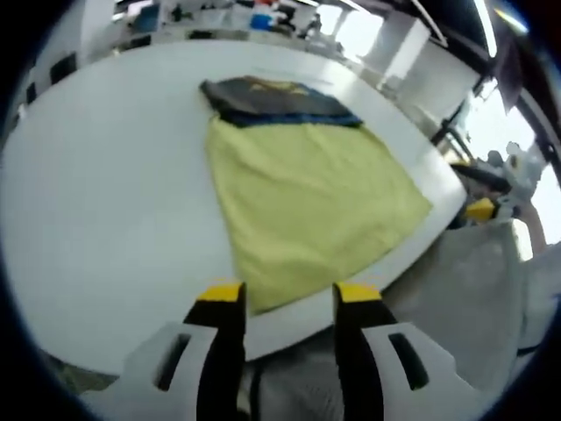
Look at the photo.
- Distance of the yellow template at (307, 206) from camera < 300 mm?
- Yes.
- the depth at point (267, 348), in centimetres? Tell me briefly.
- The distance between the lens and point (267, 348) is 11.4 cm.
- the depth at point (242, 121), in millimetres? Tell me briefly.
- The camera sees point (242, 121) at a depth of 245 mm.
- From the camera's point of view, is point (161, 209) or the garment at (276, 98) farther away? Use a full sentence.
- Out of the garment at (276, 98) and point (161, 209), the one further from the camera is the garment at (276, 98).
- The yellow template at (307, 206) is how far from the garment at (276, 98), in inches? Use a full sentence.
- As the crow flies, the garment at (276, 98) to the yellow template at (307, 206) is 9.6 in.
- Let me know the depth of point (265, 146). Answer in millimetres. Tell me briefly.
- Point (265, 146) has a depth from the camera of 234 mm.
